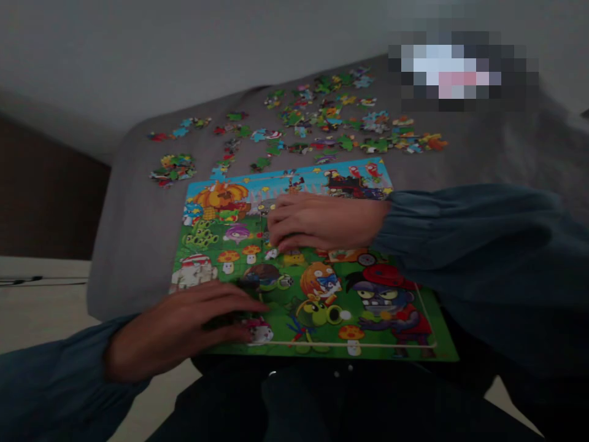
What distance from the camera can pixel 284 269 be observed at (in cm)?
23.5

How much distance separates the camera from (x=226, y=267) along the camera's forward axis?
0.24 metres

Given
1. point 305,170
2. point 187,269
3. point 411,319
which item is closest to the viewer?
point 411,319

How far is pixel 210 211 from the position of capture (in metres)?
0.29

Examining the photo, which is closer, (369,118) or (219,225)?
(219,225)

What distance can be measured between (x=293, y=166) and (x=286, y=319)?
26.8cm

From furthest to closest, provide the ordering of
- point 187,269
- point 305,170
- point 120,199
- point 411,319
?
point 120,199 > point 305,170 > point 187,269 > point 411,319

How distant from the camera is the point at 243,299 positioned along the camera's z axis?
0.622 feet

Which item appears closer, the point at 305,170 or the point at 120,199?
the point at 305,170

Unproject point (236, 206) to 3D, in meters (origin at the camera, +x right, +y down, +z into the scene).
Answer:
(-0.086, -0.029, 0.285)

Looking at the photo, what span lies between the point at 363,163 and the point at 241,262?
0.24 m

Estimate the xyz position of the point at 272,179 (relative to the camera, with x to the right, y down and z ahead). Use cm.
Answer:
(-3.4, -8.4, 29.7)

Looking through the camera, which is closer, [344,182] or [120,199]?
[344,182]

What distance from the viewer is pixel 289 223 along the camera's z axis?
18.0 centimetres

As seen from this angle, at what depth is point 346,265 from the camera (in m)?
0.23

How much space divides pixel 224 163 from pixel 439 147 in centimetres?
31.5

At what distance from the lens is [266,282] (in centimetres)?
23.1

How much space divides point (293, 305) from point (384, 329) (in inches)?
3.62

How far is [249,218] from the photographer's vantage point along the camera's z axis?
0.27m

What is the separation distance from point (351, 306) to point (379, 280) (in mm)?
46

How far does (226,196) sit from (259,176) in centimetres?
6.4

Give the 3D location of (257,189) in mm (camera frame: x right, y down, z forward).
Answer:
(-57, -63, 294)

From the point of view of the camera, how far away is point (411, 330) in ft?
0.62
